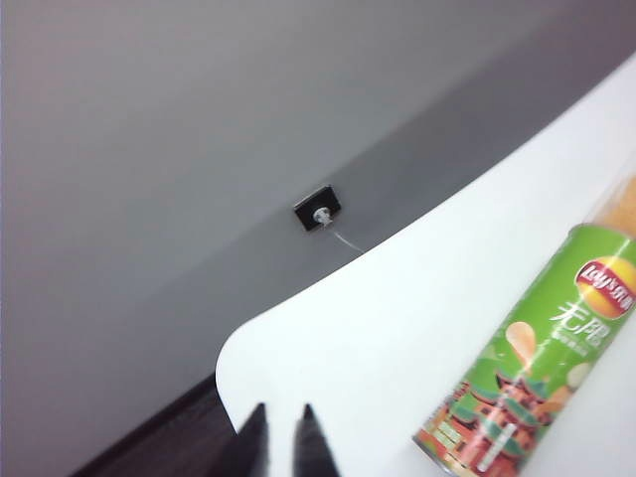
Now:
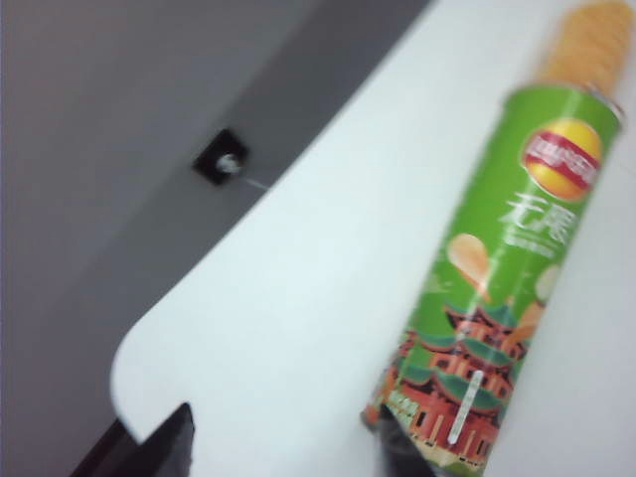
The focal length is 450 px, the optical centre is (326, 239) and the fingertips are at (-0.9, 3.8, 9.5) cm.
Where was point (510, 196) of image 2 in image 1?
[562, 303]
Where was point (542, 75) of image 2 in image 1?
[605, 219]
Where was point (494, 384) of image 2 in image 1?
[521, 437]
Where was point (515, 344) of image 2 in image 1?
[543, 413]
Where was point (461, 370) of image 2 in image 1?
[499, 420]
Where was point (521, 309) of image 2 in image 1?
[553, 388]
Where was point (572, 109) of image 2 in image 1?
[623, 252]
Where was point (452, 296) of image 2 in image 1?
[503, 364]
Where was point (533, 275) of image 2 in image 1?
[567, 366]
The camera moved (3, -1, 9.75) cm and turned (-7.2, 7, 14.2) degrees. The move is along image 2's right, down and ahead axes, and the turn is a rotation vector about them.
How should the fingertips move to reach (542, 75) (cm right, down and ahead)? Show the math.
Same point in image 1: (605, 219)
Lens distortion: small
Without the rotation = (605, 219) rotated by (7.2, -7, -14.2) degrees = (520, 106)
Parallax in y = 106 − 75 = 31 px
Pixels from centre = 106 − 239 = -133 px
Depth = (focal length × move down − pixels from centre × move ahead) ÷ parallax = (450 × (-1) − (-133) × 9.75) ÷ 31 = (-450 − (-1296.75)) ÷ 31 = 846.75 ÷ 31 = 27.3 cm
Right of the camera ≈ 13.0 cm
Down from the camera ≈ -10.0 cm
From the fingertips = (right, down, depth) − fingertips = (13.0, -10.0, 27.3) − (-0.9, 3.8, 9.5) = (13.9, -13.8, 17.8) cm
Would closing now pinch that exact spot? no
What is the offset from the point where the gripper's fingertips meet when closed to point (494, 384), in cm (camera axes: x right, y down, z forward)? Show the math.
Same point in image 1: (521, 437)
Lens distortion: small
Without the rotation = (521, 437) rotated by (7.2, -7, -14.2) degrees = (485, 324)
Parallax in y = 324 − 384 = -60 px
Pixels from centre = 324 − 239 = 85 px
Depth = (focal length × move down − pixels from centre × move ahead) ÷ parallax = (450 × (-1) − 85 × 9.75) ÷ (-60) = (-450 − 828.75) ÷ (-60) = -1278.75 ÷ (-60) = 21.3 cm
Right of the camera = (x − centre x) × depth ÷ focal length = (494 − 326) × 21.3 ÷ 450 = 8.0 cm
Down from the camera = (y − centre y) × depth ÷ focal length = (384 − 239) × 21.3 ÷ 450 = 6.9 cm
From the fingertips = (right, down, depth) − fingertips = (8.0, 6.9, 21.3) − (-0.9, 3.8, 9.5) = (8.9, 3.1, 11.8) cm
Would closing now pinch that exact spot? no
